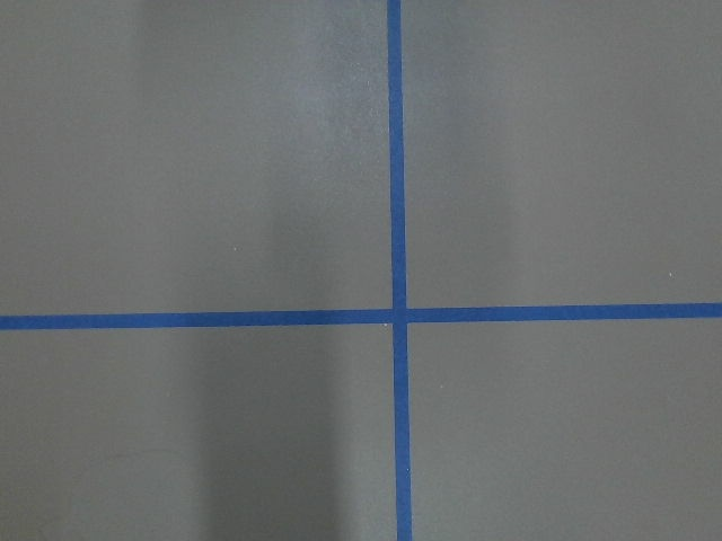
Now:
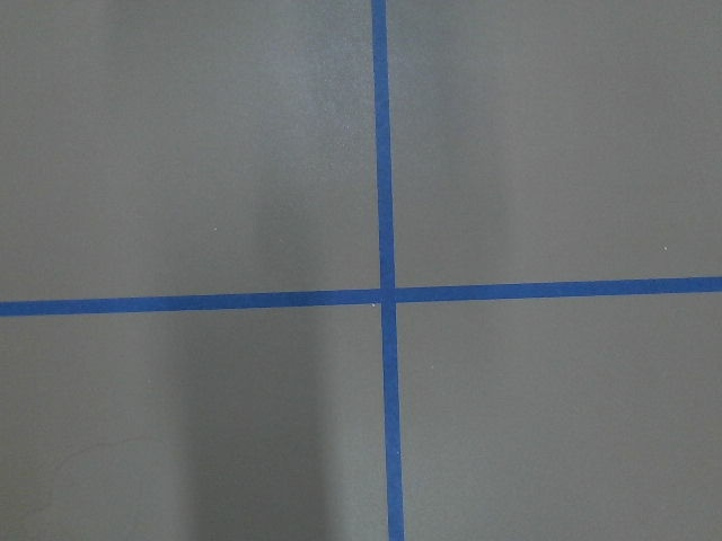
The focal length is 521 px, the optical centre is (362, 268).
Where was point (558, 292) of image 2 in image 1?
[566, 315]
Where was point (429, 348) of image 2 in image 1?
[439, 368]
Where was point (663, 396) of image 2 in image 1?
[668, 419]
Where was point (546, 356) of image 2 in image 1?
[553, 378]
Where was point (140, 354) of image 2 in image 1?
[160, 368]
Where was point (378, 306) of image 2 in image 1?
[390, 325]
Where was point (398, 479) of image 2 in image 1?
[407, 495]
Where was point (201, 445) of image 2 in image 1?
[217, 458]
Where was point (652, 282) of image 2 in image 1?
[657, 307]
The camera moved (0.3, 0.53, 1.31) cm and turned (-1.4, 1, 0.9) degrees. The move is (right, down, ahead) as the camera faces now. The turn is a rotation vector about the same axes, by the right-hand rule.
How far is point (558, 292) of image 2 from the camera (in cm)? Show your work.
In image 1: (566, 315)
Lens distortion: small
Without the rotation = (566, 315) rotated by (1.4, -1, -0.9) degrees = (556, 299)
Shift in y = 299 - 292 = 7 px, too small to triangulate
Estimated depth ≈ 34.4 cm
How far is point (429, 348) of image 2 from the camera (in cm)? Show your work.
In image 1: (439, 368)
Lens distortion: small
Without the rotation = (439, 368) rotated by (1.4, -1, -0.9) degrees = (431, 353)
Shift in y = 353 - 348 = 5 px, too small to triangulate
Estimated depth ≈ 34.4 cm
